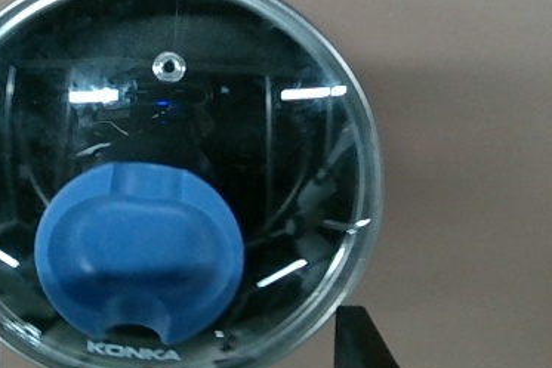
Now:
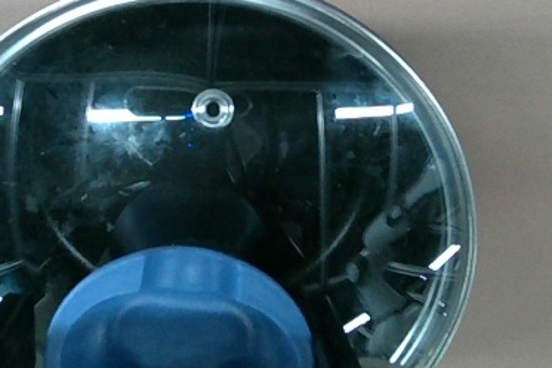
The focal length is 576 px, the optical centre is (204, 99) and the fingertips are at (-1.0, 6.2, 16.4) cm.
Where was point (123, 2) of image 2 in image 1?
out of view
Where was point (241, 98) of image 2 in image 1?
[202, 76]
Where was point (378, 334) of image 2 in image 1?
[310, 275]
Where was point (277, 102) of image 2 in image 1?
[233, 84]
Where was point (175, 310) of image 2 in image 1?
[139, 212]
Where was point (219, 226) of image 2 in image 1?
[175, 160]
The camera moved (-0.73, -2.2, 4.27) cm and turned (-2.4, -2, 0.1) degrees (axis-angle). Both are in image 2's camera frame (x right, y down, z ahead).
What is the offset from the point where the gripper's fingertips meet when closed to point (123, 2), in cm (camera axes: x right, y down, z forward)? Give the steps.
Match in image 1: out of view, so can't triangulate
Depth ~ 15.1 cm
Right of the camera = (x - centre x) * depth / focal length = (123 - 204) * 15.1 / 576 = -2.1 cm
Down from the camera = (y - centre y) * depth / focal length = (2 - 99) * 15.1 / 576 = -2.5 cm
From the fingertips = (right, down, depth) - fingertips = (-2.1, -2.5, 15.1) - (-1.0, 6.2, 16.4) = (-1.1, -8.7, -1.3) cm
Would the fingertips close on that exact spot? no
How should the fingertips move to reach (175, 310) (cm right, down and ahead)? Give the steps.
Match in image 1: (139, 212)
Lens distortion: small
Corrected for the turn = (139, 212) rotated by (2.4, 2, -0.1) degrees = (160, 187)
Parallax in y = 187 - 310 = -123 px
Pixels from centre = 187 - 99 = 88 px
Depth = (focal length * move down - pixels from centre * move ahead) / parallax = (576 * (-2.2) - 88 * 4.27) / (-123) = (-1267.2 - 375.76) / (-123) = -1642.96 / (-123) = 13.4 cm
Right of the camera = (x - centre x) * depth / focal length = (175 - 204) * 13.4 / 576 = -0.7 cm
Down from the camera = (y - centre y) * depth / focal length = (310 - 99) * 13.4 / 576 = 4.9 cm
From the fingertips = (right, down, depth) - fingertips = (-0.7, 4.9, 13.4) - (-1.0, 6.2, 16.4) = (0.3, -1.3, -3.0) cm
Would the fingertips close on that exact spot? maybe
